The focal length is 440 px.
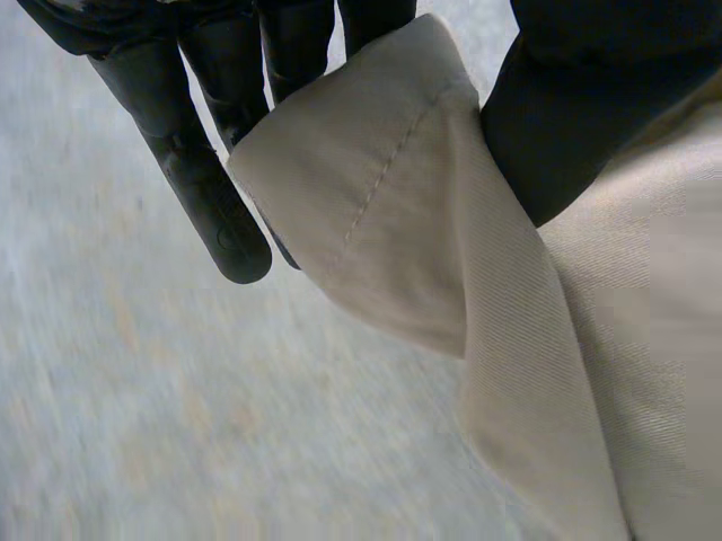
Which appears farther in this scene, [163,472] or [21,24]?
[21,24]

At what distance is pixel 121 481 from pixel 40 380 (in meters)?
0.175

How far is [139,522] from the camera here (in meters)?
0.544

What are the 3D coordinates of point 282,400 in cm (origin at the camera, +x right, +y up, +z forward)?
(-10.4, -16.6, 58.1)

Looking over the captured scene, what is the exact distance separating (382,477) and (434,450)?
0.075 meters

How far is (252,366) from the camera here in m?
0.590

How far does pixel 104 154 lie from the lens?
2.176ft

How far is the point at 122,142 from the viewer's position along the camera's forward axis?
2.190 feet

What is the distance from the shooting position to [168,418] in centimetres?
57.3

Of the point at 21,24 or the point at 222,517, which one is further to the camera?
the point at 21,24

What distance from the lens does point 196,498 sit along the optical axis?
1.809 feet

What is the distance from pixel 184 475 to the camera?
0.557m

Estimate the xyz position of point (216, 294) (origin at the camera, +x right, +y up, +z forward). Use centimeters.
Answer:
(-20.2, -2.8, 61.2)

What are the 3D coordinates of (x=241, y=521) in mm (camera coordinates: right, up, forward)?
(-149, -308, 546)

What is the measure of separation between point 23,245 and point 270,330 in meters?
0.381

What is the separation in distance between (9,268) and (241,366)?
0.364 meters

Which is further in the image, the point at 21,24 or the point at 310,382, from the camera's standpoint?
the point at 21,24

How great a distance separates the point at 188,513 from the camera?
0.547m

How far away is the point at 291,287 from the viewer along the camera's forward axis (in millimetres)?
616

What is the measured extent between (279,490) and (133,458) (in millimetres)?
191

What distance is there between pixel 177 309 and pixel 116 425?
6.53 inches
